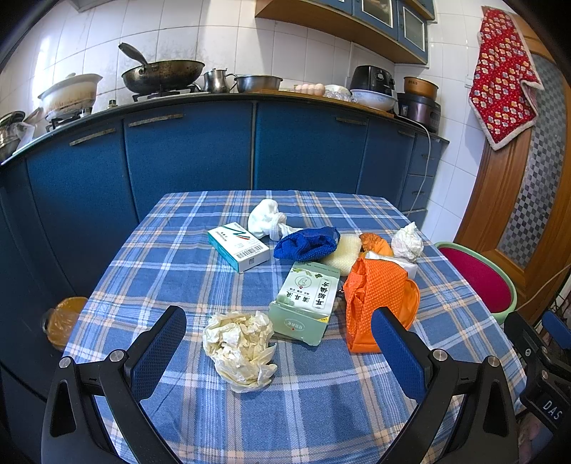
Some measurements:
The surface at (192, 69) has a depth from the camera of 53.6 centimeters.
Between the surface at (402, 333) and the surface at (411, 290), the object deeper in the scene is the surface at (411, 290).
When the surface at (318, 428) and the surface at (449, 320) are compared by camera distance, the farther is the surface at (449, 320).
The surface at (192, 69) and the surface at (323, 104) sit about 47.5 centimeters from each other.
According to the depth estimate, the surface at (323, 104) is 61.2 centimeters from the camera.
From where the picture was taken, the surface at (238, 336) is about 15.2 centimeters away.
